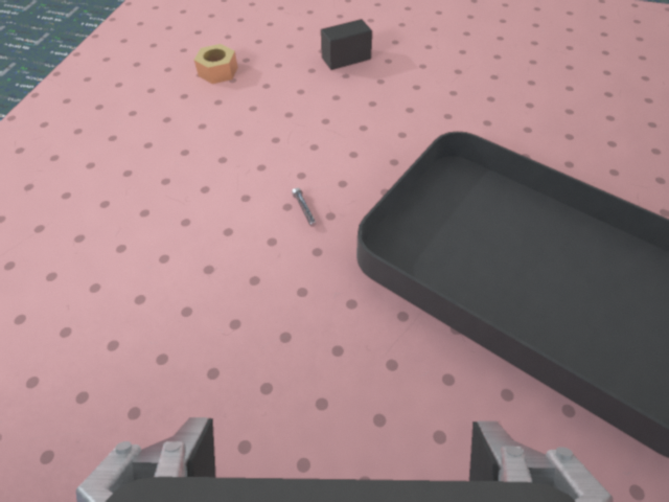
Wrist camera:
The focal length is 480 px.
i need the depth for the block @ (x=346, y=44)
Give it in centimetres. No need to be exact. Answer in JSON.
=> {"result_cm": 51}
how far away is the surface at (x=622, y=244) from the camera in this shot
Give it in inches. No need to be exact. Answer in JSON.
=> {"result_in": 15}
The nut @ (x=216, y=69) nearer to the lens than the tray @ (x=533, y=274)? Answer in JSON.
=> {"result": false}
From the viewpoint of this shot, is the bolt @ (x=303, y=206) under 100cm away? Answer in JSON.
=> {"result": true}
